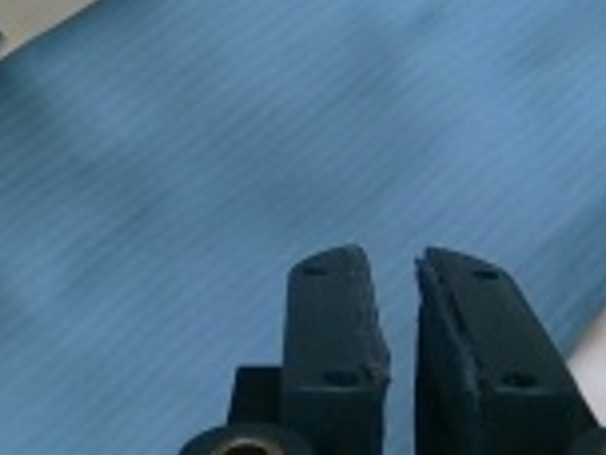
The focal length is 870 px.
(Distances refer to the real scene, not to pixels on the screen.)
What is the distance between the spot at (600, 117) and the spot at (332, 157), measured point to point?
2.1 inches
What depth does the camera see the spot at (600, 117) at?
6.7 inches
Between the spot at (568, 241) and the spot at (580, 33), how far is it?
2.1 inches
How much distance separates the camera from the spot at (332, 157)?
6.7 inches
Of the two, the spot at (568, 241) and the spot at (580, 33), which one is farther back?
The spot at (580, 33)
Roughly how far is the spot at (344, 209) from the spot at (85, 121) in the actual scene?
2.3 inches
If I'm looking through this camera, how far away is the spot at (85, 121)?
7.1 inches
